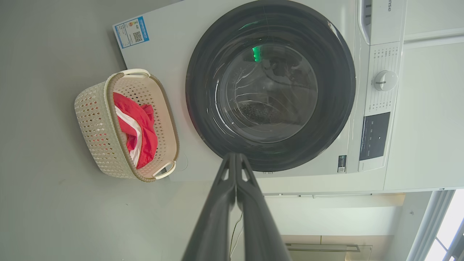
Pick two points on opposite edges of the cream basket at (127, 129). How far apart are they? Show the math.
Actual span ≈ 22.6 cm
Edge pixels: (86, 143), (171, 115)
Span in the image = √((171 - 86)² + (143 - 115)²) = 89 px
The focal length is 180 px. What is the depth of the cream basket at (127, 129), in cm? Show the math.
Depth = focal length · actual span / span in the image = 180 · 22.6 / 89 = 45.7 cm
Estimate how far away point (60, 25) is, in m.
0.387
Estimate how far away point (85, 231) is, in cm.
39.6
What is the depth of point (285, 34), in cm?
44.1
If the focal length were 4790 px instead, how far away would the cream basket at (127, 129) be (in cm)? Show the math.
Depth = focal length · actual span / span in the image = 4790 · 22.6 / 89 = 1216.3 cm
